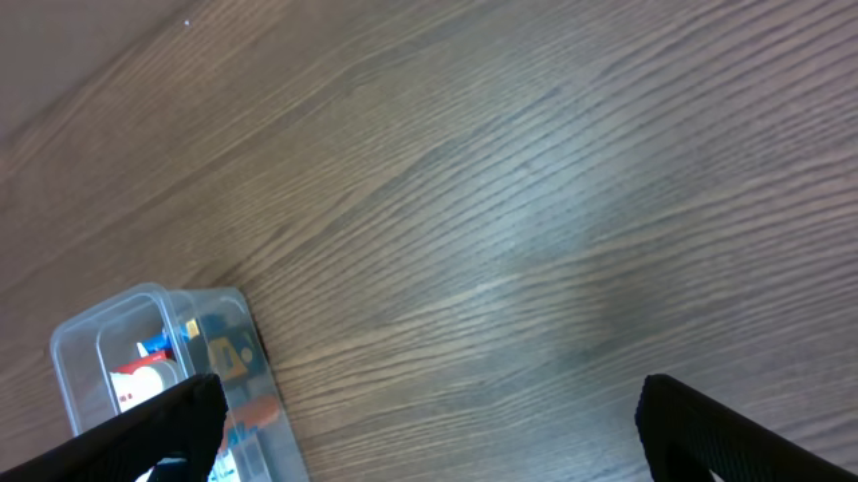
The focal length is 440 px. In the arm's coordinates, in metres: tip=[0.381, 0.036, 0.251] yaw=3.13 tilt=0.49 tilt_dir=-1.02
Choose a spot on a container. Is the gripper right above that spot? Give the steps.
Container: at (201, 316)
Going straight down, the gripper lands at: (517, 278)
Gap right in the image ≈ -0.253 m
Gap up in the image ≈ -0.035 m
Image right, in the arm's axes = (cos(yaw), sin(yaw)) = (cos(3.13), sin(3.13)) = (-1.000, 0.012)
Image up, in the arm's axes = (-sin(yaw), cos(yaw)) = (-0.012, -1.000)
Move = gap right × image right + gap up × image up = -0.253 × (-1.000, 0.012) + (-0.035) × (-0.012, -1.000) = (0.253, 0.032) m
New position = tip + move = (0.381, 0.036) + (0.253, 0.032) = (0.634, 0.068) m
Distance to move = √(0.253² + 0.032²) = 0.255 m
Lined up (within 0.02 m)? 0.255 ≥ 0.02, so no
